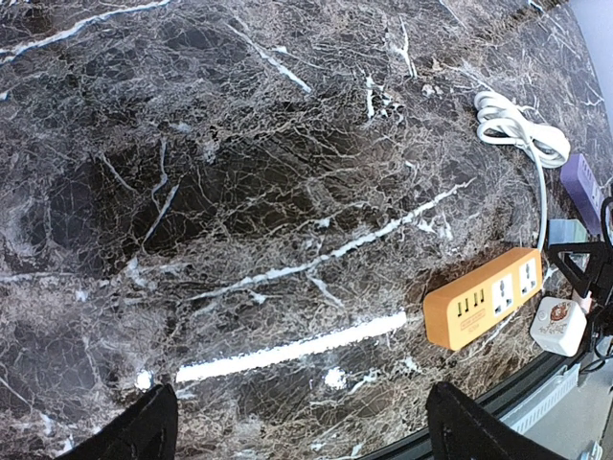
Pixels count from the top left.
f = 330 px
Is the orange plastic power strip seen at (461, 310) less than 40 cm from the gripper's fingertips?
Yes.
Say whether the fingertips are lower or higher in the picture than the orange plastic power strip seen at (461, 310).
Lower.
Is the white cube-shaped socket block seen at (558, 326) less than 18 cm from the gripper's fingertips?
No.
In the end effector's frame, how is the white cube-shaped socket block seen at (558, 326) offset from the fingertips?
30.5 cm to the right, 13.5 cm down and 16.2 cm forward.
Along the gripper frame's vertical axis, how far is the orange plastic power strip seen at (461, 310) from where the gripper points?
7.4 cm down.
